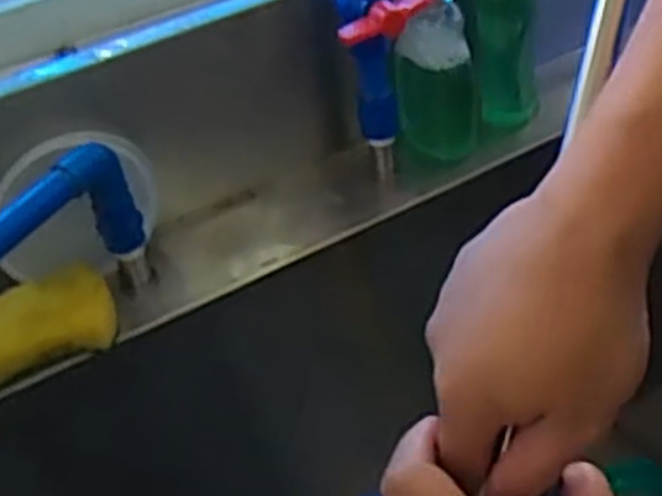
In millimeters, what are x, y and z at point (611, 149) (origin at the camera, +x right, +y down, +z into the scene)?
(94, -33, 313)

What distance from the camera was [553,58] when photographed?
802 millimetres

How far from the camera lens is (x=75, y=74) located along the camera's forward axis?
0.60 m

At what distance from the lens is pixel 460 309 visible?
360mm

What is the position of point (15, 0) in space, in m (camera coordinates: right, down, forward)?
(-0.221, -0.174, 0.661)

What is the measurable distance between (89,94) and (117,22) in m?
0.10

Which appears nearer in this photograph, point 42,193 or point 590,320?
point 590,320

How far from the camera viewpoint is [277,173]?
72.3cm

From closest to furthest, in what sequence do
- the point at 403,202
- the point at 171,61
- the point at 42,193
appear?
the point at 42,193 < the point at 171,61 < the point at 403,202

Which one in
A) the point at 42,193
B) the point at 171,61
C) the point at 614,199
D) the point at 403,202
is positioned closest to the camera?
the point at 614,199

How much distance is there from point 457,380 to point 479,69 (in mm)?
422

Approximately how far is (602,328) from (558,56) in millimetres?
523

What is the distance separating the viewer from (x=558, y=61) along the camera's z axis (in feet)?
2.64

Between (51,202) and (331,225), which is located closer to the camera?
(51,202)

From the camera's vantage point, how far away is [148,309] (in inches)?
25.76

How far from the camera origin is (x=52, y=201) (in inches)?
22.35

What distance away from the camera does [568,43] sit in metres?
0.80

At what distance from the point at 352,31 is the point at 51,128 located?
208 mm

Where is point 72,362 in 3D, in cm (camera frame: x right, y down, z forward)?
(-16.4, 7.2, 61.7)

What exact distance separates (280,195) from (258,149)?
3.8cm

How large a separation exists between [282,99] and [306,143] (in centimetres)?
4.5

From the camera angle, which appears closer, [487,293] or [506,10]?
[487,293]

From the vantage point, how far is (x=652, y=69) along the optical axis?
30.6 cm
